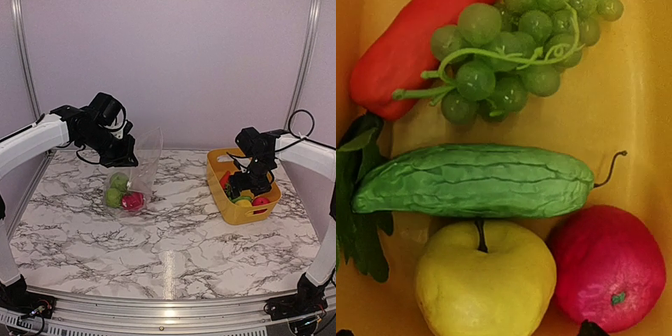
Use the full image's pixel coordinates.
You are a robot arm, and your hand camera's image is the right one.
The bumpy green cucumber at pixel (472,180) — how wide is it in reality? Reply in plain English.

The span of the bumpy green cucumber at pixel (472,180) from edge to edge is 0.037 m.

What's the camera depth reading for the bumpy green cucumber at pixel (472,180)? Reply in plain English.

Along the camera's viewing axis, the bumpy green cucumber at pixel (472,180) is 0.142 m out.

